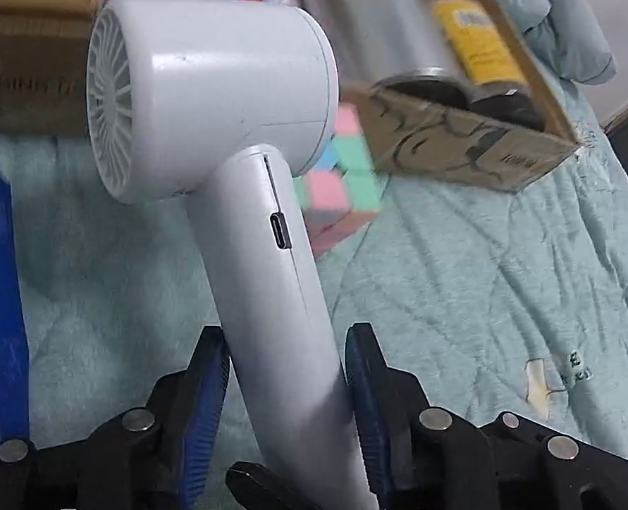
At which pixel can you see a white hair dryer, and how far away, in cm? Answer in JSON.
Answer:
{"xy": [211, 101], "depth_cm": 9.8}

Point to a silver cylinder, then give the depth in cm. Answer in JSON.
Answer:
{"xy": [373, 10], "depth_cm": 22.2}

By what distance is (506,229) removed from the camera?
0.32 m

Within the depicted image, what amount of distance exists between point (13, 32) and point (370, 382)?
16.7 cm

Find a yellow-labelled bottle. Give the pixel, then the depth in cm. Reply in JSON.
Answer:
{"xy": [483, 38], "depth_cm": 26.1}

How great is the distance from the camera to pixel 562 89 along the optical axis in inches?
23.17

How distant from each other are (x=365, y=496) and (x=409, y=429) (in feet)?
0.15

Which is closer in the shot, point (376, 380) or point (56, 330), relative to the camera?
point (376, 380)

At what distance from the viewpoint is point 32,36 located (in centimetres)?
12.1

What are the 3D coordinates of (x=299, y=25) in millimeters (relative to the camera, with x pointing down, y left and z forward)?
(-65, 4, 110)

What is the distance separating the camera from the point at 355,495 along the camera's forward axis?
10.9 cm

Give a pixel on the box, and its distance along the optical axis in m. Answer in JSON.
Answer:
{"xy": [7, 66], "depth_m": 0.130}

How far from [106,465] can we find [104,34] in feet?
0.33

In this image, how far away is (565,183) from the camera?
0.40m

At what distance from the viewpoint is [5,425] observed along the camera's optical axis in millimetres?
114

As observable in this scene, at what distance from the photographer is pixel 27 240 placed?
0.16 m

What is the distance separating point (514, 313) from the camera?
0.29 metres

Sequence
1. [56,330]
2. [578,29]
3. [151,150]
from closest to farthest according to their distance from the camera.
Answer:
[151,150], [56,330], [578,29]

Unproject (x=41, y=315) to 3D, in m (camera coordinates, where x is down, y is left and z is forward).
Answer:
(0.027, 0.110, 0.151)

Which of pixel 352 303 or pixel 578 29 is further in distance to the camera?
pixel 578 29
